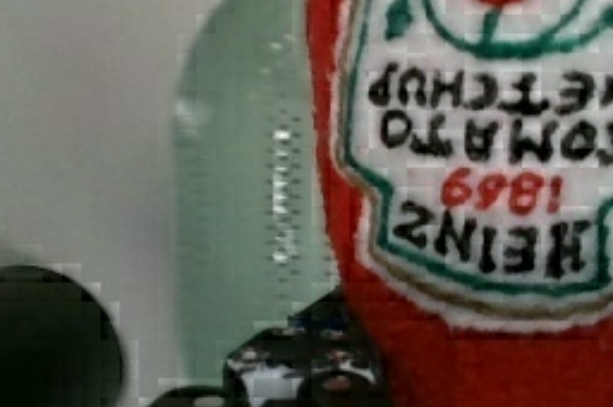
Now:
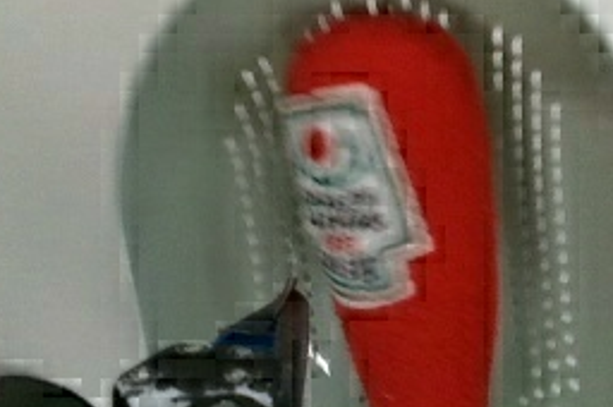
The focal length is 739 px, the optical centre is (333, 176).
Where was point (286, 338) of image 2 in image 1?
on the gripper
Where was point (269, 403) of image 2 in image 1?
on the gripper
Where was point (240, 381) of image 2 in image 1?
on the gripper
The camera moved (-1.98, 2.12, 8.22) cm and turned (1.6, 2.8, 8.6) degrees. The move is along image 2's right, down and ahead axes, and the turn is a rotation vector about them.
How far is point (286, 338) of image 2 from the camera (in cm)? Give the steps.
Same point in image 1: it moves with the camera, so can't triangulate
Estimated depth ≈ 13.2 cm
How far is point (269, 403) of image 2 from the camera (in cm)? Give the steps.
Same point in image 1: it moves with the camera, so can't triangulate
Estimated depth ≈ 10.8 cm
